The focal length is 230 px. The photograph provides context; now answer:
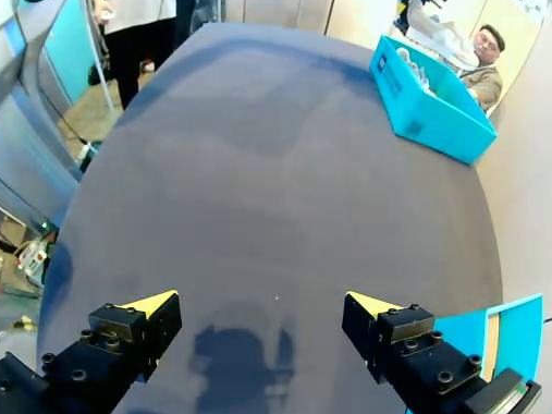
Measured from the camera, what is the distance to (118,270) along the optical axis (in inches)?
10.71

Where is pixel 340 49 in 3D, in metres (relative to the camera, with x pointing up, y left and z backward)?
(0.585, -0.248, -0.685)

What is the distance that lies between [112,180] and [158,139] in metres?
0.118

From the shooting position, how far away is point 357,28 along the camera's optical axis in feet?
4.900

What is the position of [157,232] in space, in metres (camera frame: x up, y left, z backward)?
(-0.038, 0.177, -0.309)

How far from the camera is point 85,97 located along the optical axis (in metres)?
1.560

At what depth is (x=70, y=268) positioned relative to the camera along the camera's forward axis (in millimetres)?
254

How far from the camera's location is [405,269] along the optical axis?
329mm

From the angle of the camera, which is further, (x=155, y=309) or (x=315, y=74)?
(x=315, y=74)

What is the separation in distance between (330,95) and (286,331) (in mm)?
517

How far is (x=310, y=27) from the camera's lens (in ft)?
5.008

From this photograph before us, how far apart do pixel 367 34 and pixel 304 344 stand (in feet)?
7.578

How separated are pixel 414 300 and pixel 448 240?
6.28 inches

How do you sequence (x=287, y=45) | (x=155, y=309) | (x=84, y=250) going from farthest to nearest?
1. (x=287, y=45)
2. (x=84, y=250)
3. (x=155, y=309)

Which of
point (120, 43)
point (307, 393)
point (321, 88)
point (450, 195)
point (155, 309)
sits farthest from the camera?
point (120, 43)

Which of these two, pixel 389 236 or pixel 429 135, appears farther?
pixel 429 135

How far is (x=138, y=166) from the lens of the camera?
14.07 inches

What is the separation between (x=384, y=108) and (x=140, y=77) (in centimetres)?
220.3

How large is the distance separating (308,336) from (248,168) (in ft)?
0.906

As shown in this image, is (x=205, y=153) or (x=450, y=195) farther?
(x=450, y=195)

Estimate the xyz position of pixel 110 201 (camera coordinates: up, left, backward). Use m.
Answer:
(0.012, 0.283, -0.320)

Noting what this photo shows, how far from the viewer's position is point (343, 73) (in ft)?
1.921

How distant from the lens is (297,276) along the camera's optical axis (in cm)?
30.7
